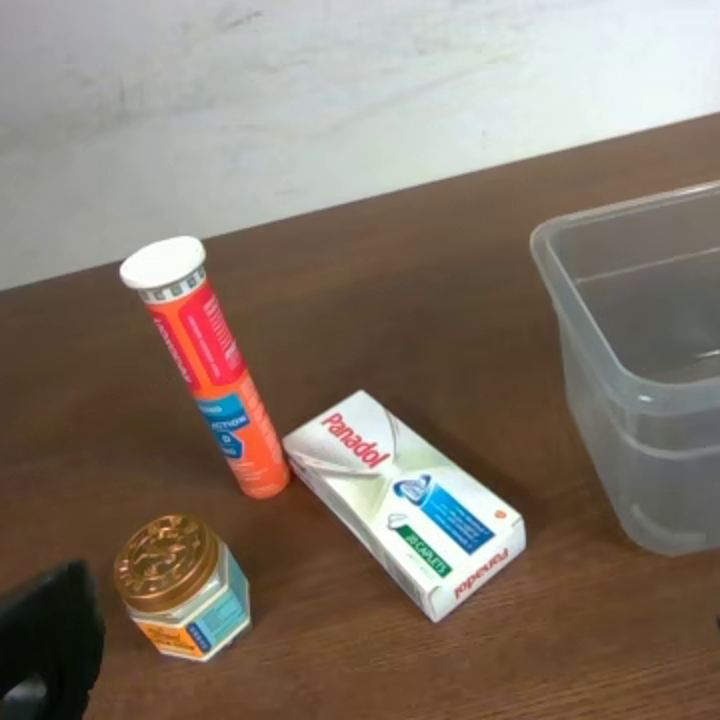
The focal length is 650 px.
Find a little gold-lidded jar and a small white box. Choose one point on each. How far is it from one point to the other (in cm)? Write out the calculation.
Little gold-lidded jar: at (181, 579), depth ≈ 24.3 cm
Small white box: at (439, 529), depth ≈ 26.7 cm
Difference in the image plane ≈ 9.8 cm
Depth difference = 26.7 - 24.3 = 2.4 cm
Straight-line distance = sqrt(difference in the image plane^2 + depth difference^2) = sqrt(9.8^2 + 2.4^2) = 10.1 cm
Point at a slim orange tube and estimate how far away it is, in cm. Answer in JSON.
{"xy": [163, 271], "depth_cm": 25.5}
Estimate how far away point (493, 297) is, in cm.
43.9
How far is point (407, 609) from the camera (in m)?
0.269
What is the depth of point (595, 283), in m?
0.318
